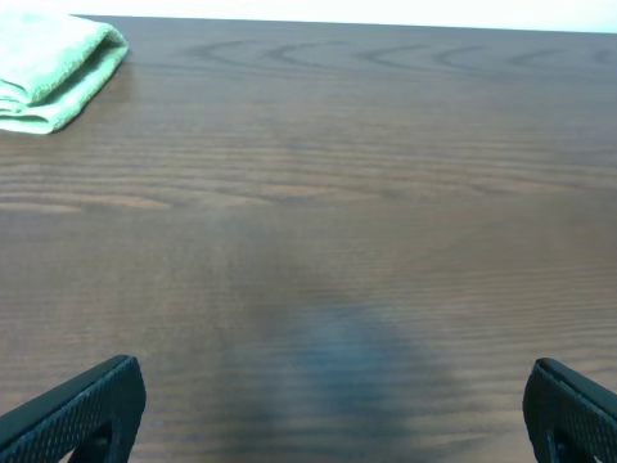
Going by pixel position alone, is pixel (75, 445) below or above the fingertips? below
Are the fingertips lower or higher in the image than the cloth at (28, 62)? lower
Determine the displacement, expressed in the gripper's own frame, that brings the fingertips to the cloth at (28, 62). 26.0 centimeters left / 4.7 centimeters up / 31.2 centimeters forward
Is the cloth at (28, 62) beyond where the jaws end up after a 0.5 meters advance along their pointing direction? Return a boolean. false
